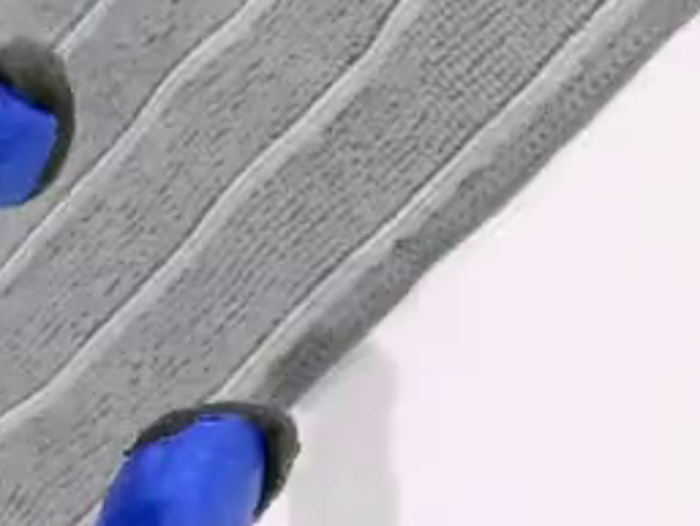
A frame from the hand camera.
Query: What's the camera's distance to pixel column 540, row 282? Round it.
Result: Looks like 0.19 m.
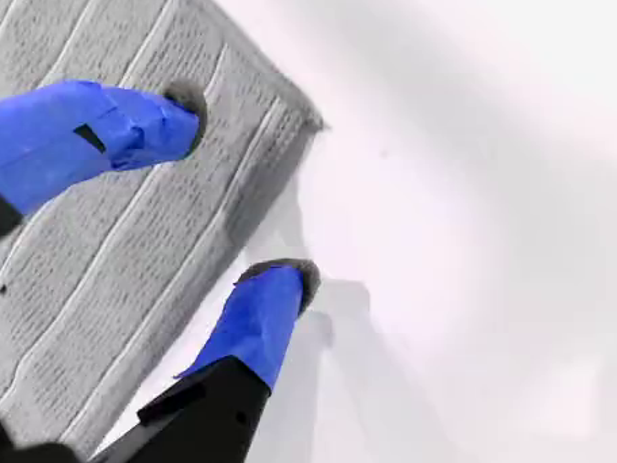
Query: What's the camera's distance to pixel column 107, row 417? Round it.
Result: Looks like 0.20 m.
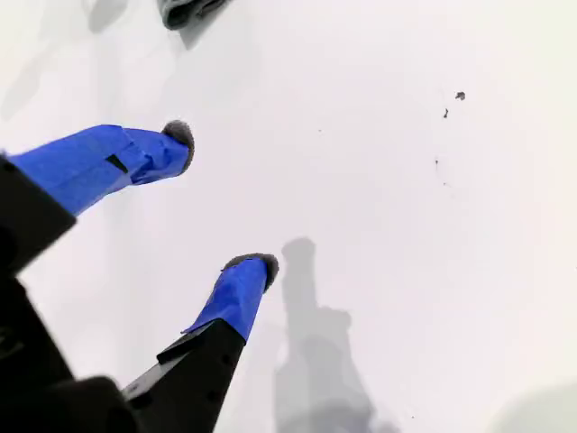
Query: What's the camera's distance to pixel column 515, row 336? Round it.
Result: Looks like 0.15 m.
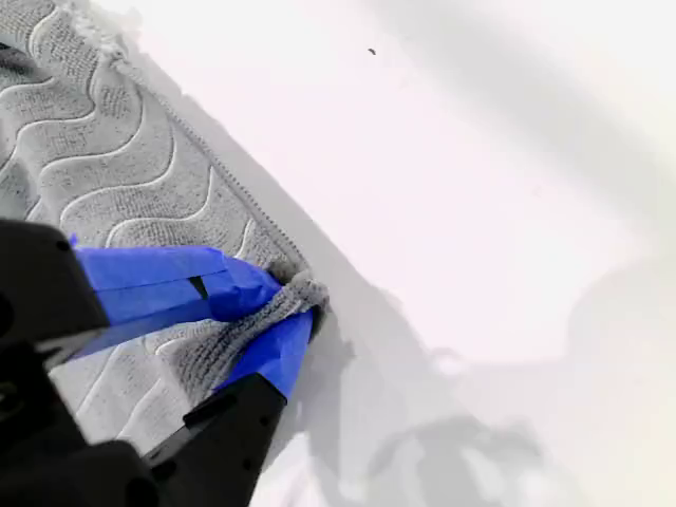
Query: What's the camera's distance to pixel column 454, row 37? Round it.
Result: Looks like 0.14 m.
